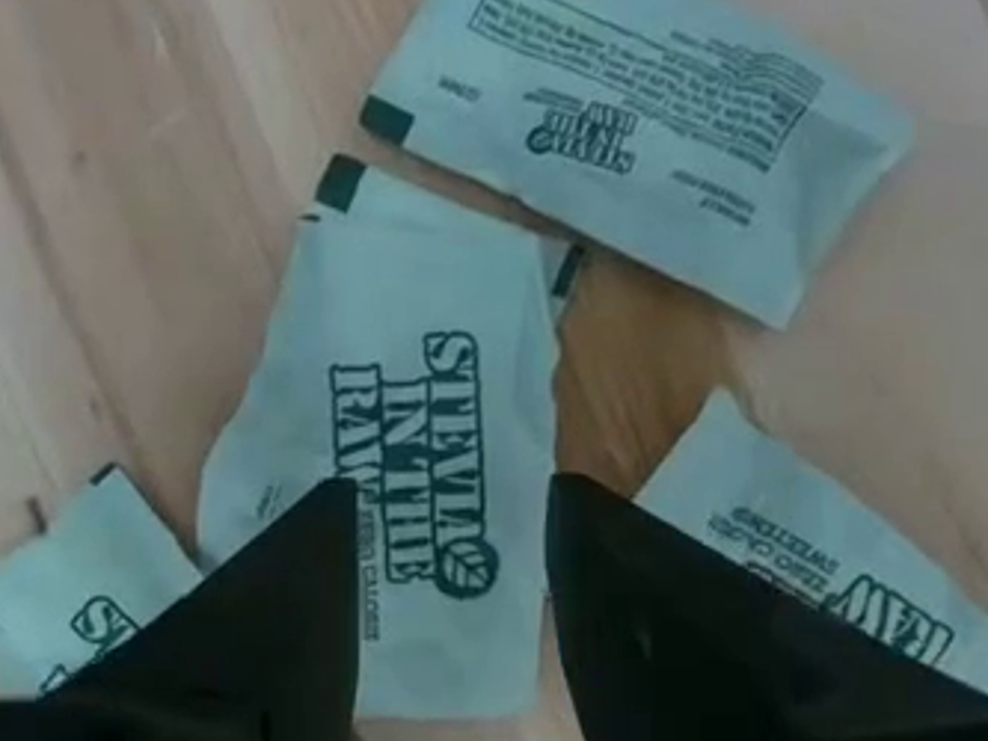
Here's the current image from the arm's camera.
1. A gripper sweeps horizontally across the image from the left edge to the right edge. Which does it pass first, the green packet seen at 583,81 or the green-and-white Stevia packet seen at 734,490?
The green packet
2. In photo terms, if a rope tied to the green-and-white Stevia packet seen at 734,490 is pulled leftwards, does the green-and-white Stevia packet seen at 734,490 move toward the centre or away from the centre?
Toward the centre
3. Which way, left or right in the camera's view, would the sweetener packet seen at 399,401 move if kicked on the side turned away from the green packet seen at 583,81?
Right
